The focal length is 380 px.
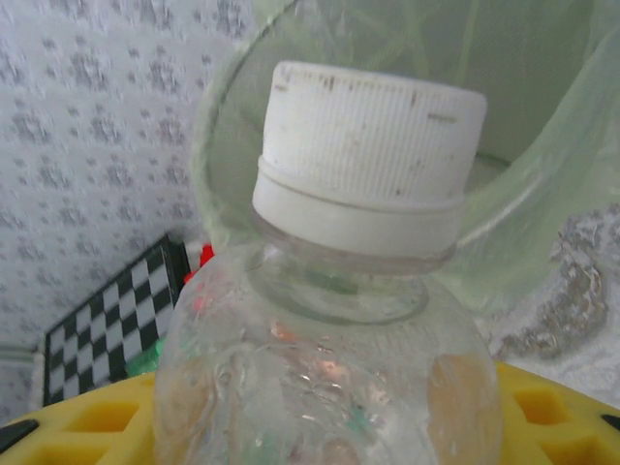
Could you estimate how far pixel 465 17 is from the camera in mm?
302

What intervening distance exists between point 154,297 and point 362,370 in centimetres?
63.2

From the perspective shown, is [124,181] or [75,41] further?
[124,181]

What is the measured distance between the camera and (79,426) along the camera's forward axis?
0.062 m

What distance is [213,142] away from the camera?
11.56 inches

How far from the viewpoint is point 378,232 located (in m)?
0.072

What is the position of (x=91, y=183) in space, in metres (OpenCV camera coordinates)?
(-0.342, -0.077, 0.584)

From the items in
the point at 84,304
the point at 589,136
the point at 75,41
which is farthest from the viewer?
the point at 84,304

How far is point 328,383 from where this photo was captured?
0.222ft

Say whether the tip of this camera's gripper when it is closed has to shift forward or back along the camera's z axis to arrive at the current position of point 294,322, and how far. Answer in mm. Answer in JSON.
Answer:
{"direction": "back", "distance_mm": 19}

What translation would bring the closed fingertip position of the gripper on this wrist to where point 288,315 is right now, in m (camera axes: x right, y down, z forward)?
(-0.006, -0.019, -0.018)

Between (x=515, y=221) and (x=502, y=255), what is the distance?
16 millimetres

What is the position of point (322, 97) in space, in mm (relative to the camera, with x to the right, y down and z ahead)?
(2, -24, 67)

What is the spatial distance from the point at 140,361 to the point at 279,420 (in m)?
0.587

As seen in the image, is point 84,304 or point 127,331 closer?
point 127,331

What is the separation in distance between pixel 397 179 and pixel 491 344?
0.392 meters

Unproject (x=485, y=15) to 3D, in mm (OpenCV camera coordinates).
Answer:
(134, -167, 288)

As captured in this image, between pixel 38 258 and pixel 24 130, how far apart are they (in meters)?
0.278

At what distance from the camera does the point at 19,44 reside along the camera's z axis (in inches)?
16.34

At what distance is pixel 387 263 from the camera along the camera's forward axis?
0.075 meters

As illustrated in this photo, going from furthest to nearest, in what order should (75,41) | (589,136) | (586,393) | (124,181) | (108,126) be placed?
(124,181) > (108,126) > (75,41) > (586,393) > (589,136)

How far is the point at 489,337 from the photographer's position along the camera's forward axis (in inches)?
15.75

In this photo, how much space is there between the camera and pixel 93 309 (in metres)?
0.709

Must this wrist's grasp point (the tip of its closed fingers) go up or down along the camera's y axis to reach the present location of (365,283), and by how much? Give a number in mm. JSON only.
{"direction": "up", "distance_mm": 25}

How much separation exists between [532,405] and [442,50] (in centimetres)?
34.9

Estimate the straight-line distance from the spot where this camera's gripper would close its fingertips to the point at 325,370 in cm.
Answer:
2.7
